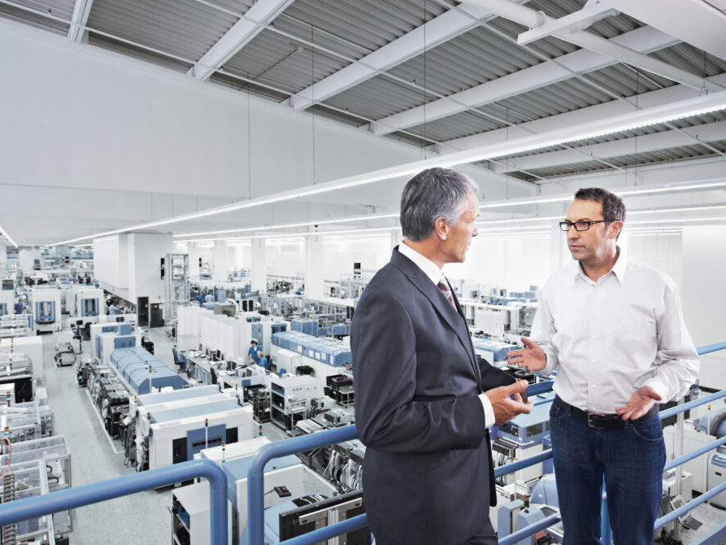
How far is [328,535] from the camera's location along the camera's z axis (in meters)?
1.37

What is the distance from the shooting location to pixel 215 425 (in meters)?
6.26

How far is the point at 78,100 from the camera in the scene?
246 inches

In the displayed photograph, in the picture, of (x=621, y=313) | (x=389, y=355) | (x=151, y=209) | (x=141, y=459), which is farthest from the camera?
(x=151, y=209)

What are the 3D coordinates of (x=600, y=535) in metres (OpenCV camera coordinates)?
(0.86, 0.95, 1.69)

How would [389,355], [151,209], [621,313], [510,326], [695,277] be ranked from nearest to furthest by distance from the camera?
[389,355], [621,313], [695,277], [151,209], [510,326]

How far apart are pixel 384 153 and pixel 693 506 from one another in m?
8.11

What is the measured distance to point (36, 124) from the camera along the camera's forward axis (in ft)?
19.6

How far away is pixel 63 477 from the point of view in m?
5.41

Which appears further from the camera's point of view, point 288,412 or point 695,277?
point 695,277

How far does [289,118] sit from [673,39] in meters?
5.54

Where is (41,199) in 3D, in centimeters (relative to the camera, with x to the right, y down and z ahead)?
(-838, -189, 1234)

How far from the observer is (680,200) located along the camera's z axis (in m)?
13.0

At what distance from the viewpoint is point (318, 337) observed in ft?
37.0

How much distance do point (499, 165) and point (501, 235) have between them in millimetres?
10908

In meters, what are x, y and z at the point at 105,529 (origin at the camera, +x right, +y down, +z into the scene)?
(-3.15, 3.14, 5.77)

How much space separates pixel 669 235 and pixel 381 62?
63.3ft

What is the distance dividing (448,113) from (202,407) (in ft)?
19.1

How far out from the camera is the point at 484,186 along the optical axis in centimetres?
1155

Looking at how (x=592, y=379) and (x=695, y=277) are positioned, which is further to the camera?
(x=695, y=277)

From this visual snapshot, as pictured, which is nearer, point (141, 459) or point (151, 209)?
point (141, 459)

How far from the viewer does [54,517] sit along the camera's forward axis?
511 centimetres

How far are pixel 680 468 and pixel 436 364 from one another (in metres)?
6.65
